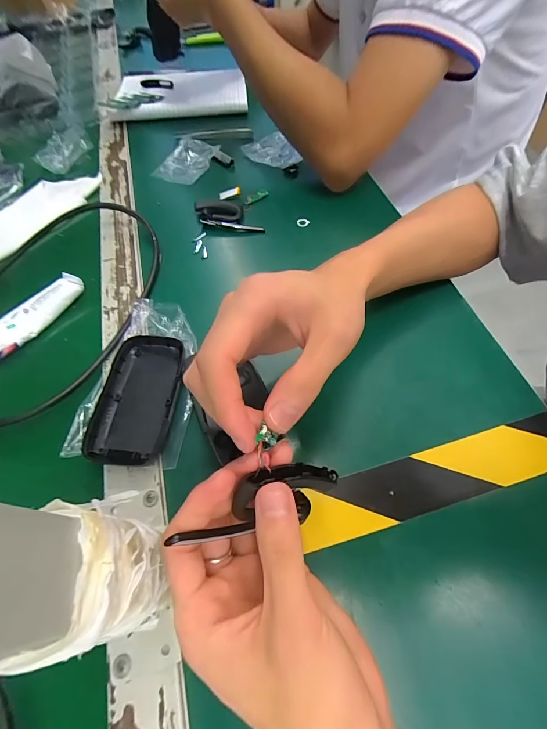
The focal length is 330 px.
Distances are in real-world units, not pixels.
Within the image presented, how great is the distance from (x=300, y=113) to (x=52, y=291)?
323 mm

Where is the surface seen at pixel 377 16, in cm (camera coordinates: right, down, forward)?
(10.0, -33.5, 31.7)

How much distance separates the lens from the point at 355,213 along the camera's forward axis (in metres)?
0.39

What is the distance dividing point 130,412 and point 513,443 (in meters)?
0.30

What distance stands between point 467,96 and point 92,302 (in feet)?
1.68

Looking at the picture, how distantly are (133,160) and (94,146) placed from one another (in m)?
0.07

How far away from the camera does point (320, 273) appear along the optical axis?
200mm

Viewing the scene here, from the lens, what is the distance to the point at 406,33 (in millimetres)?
305

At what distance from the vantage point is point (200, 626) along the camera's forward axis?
0.481ft

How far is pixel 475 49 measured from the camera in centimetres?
32.2

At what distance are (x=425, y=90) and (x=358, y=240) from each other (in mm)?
153

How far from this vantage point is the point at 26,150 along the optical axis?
1.730 ft

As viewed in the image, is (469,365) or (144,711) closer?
(144,711)

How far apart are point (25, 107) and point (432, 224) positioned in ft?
2.25

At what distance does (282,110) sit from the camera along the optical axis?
0.37m

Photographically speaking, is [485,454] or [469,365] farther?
[469,365]

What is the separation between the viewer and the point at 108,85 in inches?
23.32

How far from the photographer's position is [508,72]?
394mm

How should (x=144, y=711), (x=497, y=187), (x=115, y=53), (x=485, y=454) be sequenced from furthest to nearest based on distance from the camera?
(x=115, y=53) > (x=497, y=187) > (x=485, y=454) > (x=144, y=711)

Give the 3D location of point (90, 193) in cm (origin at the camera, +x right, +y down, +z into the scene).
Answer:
(-23.5, -22.0, 42.3)

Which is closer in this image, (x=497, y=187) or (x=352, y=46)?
(x=497, y=187)

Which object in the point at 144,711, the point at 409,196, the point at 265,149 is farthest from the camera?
the point at 409,196

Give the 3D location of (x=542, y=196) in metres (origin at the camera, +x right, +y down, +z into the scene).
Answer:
(0.227, -0.142, 0.278)
